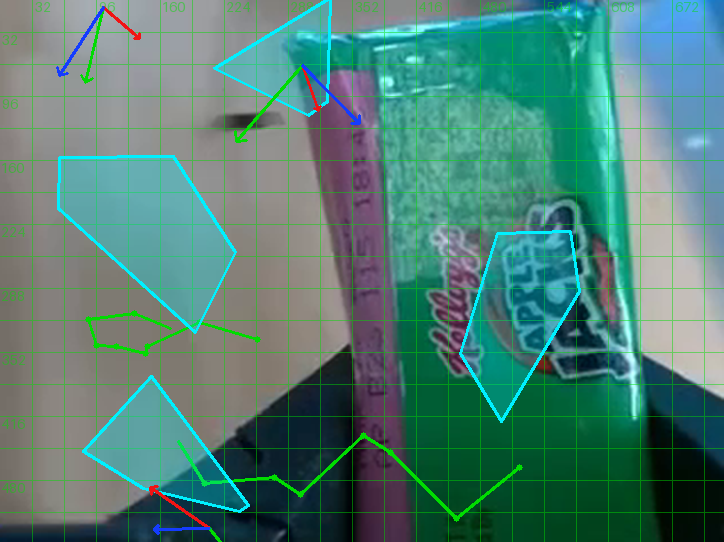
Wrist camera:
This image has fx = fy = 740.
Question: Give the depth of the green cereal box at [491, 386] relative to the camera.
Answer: 0.080 meters.

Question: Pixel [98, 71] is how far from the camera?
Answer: 0.480 meters.

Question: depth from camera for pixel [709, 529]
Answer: 0.066 meters.

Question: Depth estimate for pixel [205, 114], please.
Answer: 0.485 meters.

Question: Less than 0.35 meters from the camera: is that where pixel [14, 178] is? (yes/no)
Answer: No.

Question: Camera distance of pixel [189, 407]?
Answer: 0.414 meters.

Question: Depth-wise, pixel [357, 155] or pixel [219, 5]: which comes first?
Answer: Pixel [357, 155].

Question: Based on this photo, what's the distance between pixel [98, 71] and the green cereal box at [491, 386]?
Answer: 0.462 meters.

